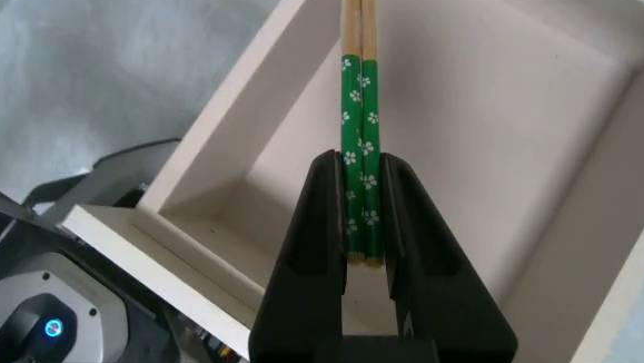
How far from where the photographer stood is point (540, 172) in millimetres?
391

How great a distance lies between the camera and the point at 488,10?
15.87 inches

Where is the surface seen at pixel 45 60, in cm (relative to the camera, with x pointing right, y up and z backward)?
(-67.2, 29.4, -89.4)

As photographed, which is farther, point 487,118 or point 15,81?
point 15,81

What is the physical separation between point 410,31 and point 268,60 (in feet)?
0.646

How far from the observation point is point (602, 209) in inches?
12.12

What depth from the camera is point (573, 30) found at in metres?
0.375

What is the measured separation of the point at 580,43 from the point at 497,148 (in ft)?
0.470

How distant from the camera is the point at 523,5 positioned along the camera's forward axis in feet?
1.279

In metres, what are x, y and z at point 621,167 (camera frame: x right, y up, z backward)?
(0.266, 0.012, -0.313)

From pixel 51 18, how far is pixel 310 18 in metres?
0.899

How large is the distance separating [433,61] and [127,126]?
719mm

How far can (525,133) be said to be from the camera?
0.398 meters

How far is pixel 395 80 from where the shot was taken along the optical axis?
1.379ft

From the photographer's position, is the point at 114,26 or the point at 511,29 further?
the point at 114,26

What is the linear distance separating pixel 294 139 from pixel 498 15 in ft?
0.898

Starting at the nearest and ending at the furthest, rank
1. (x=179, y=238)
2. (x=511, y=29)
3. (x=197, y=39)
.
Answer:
1. (x=179, y=238)
2. (x=511, y=29)
3. (x=197, y=39)

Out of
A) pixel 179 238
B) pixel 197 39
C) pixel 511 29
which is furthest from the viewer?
pixel 197 39

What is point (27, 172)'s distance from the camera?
2.942ft

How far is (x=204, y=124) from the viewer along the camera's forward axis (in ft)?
0.966

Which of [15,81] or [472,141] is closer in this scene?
[472,141]

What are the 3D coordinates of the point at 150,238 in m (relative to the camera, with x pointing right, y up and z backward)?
(-0.128, -0.043, -0.277)

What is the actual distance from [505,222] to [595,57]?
8.11 inches
